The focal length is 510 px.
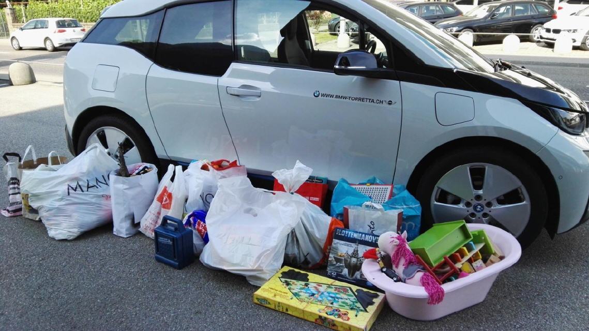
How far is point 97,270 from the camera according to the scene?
10.8 feet

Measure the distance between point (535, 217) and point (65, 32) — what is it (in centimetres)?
2263

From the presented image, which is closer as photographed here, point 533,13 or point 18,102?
point 18,102

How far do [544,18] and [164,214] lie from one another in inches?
720

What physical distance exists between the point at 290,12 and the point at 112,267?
2.15 meters

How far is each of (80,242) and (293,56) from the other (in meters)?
2.06

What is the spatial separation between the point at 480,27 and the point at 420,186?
643 inches

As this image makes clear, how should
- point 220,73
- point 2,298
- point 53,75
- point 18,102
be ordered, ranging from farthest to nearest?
point 53,75 → point 18,102 → point 220,73 → point 2,298

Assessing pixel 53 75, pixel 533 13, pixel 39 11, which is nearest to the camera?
pixel 53 75

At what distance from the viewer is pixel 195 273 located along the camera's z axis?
3.25m

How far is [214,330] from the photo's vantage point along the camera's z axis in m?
2.67

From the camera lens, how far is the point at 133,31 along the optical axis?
13.5ft

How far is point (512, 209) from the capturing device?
318cm

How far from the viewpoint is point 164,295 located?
118 inches

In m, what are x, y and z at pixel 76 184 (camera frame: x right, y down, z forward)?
(-1.62, 0.14, 3.77)

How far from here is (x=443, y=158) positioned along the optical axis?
3.25 meters

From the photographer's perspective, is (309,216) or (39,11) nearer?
(309,216)

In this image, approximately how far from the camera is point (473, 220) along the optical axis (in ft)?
10.8

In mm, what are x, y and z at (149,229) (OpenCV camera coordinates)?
(-1066, 468, 3727)

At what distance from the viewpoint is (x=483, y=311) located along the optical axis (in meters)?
2.78

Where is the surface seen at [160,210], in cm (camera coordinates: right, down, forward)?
(-98, 33, 372)

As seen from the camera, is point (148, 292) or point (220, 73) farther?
point (220, 73)

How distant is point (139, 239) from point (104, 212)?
14.0 inches
